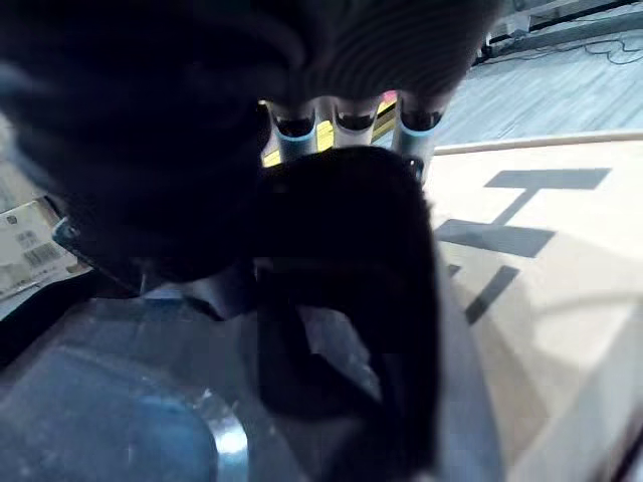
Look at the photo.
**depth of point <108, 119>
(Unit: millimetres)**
Approx. 51 millimetres

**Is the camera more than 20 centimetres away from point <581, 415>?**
No

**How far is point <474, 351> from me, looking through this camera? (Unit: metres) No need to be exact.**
Approx. 0.07 metres

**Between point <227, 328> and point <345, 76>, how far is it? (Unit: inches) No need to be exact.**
Approx. 3 inches

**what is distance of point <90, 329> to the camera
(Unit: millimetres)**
Approx. 155 millimetres

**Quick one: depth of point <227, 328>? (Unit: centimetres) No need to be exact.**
Approx. 11 centimetres

